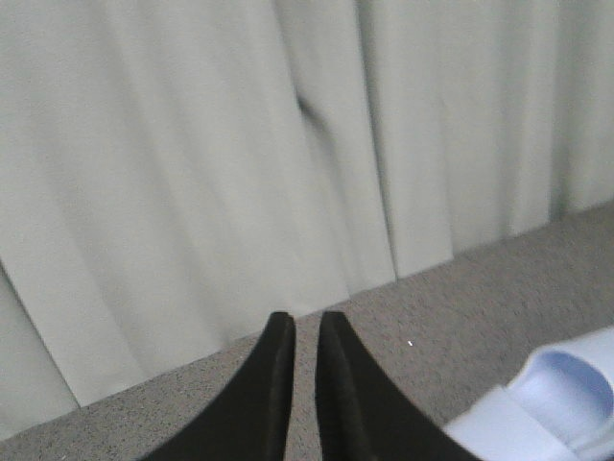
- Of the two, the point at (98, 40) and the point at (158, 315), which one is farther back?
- the point at (158, 315)
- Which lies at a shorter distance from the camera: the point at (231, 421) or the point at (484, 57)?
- the point at (231, 421)
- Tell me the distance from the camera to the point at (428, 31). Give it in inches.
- approximately 20.5 inches
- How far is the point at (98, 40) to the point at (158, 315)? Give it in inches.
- approximately 12.0 inches
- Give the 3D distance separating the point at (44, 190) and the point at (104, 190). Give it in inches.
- approximately 2.1 inches
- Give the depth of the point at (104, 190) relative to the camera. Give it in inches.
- approximately 19.0 inches
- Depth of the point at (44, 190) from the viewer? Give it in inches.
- approximately 18.0 inches
